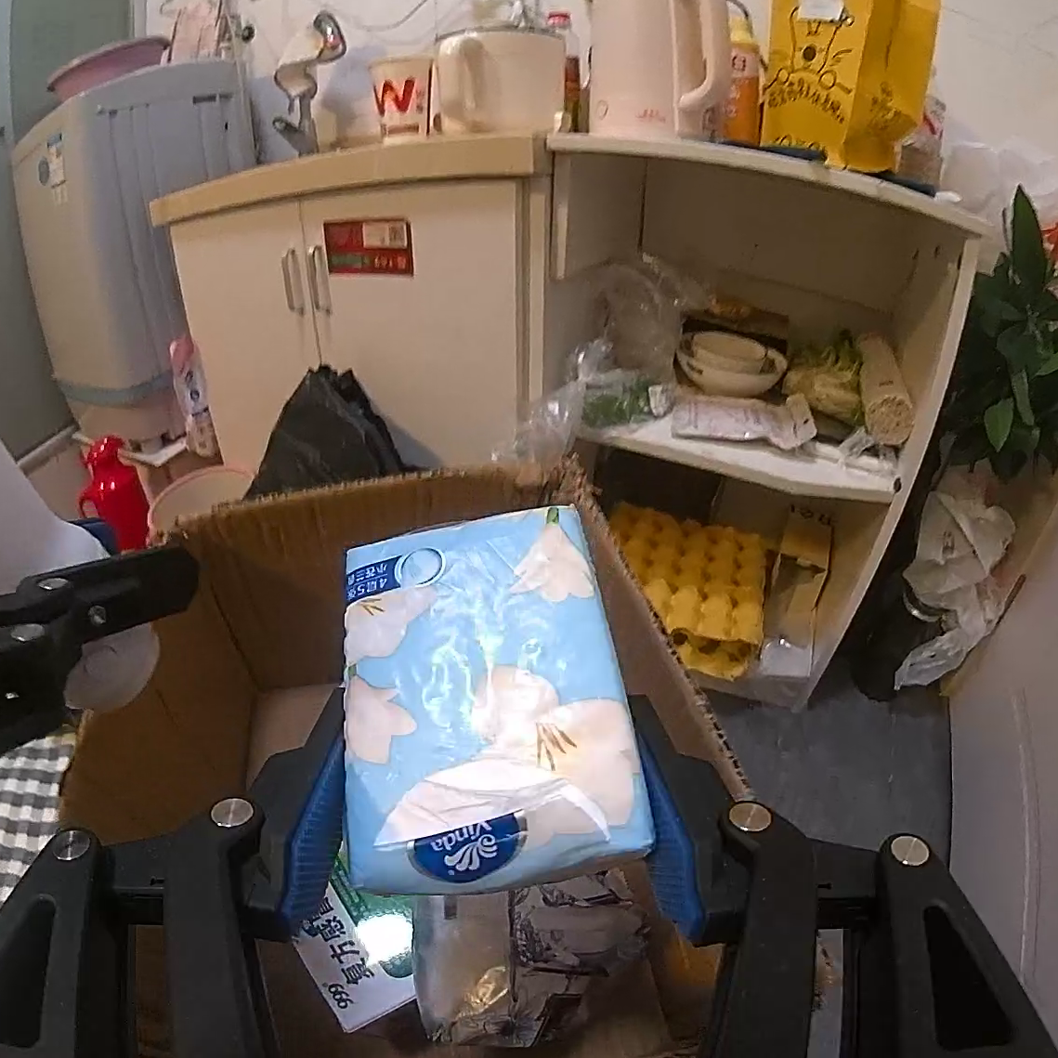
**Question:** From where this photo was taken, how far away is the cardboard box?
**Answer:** 0.323 m

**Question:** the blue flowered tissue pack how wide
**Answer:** 0.050 m

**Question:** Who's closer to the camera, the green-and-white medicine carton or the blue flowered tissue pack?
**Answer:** The blue flowered tissue pack

